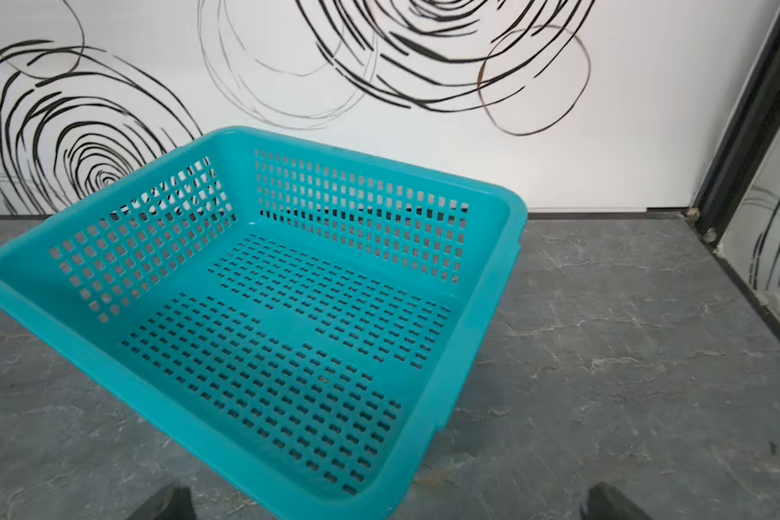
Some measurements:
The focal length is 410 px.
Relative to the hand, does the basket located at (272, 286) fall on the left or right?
left
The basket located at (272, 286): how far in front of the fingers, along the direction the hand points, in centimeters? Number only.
28.3
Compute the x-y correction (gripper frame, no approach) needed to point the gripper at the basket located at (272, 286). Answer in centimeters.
12.0 left, 15.0 down
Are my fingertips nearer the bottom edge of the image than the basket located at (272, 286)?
yes
